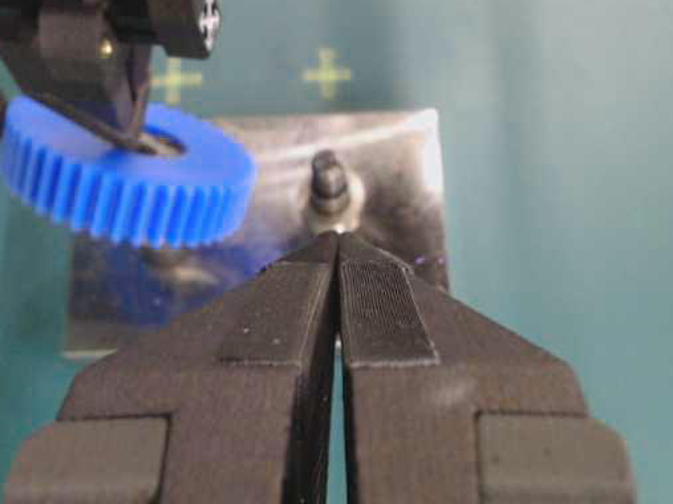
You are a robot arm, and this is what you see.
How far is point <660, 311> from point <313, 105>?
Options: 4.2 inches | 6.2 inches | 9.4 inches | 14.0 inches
6.2 inches
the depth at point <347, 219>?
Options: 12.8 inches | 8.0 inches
12.8 inches
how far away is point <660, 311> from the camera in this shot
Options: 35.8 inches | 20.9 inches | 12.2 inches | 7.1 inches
12.2 inches
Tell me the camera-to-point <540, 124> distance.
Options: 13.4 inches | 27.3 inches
13.4 inches
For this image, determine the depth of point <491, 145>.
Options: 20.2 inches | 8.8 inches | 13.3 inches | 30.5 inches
13.3 inches
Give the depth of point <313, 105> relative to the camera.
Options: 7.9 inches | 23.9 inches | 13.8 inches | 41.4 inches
13.8 inches
